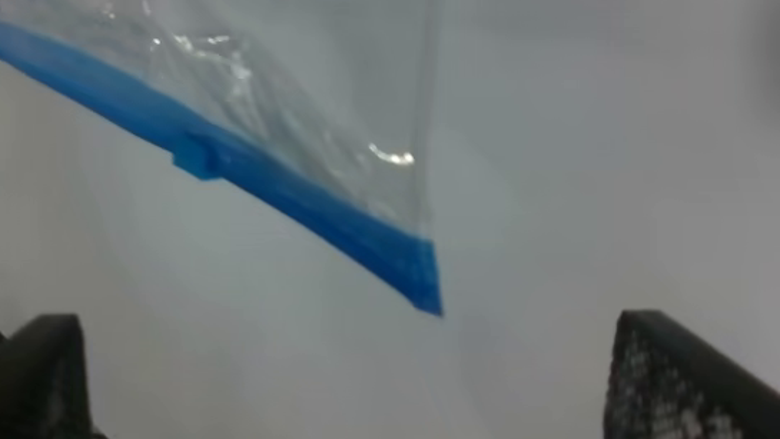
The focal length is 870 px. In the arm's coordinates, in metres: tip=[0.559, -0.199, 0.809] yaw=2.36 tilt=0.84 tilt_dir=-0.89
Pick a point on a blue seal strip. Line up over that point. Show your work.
Blue seal strip: at (355, 240)
Spot straight below the gripper: (629, 215)
Gap right in the picture ≈ -0.076 m
Gap up in the picture ≈ -0.032 m
Picture right, in the arm's axes = (cos(yaw), sin(yaw)) = (cos(2.36), sin(2.36)) = (-0.710, 0.704)
Picture up, in the arm's axes = (-sin(yaw), cos(yaw)) = (-0.704, -0.710)
Move = gap right × picture right + gap up × picture up = -0.076 × (-0.710, 0.704) + (-0.032) × (-0.704, -0.710) = (0.076, -0.031) m
Goal = tip + move = (0.559, -0.199) + (0.076, -0.031) = (0.635, -0.230) m
Distance to move = √(0.076² + (-0.031)²) = 0.082 m
Lined up already (within 0.02 m)? 0.082 ≥ 0.02, so no
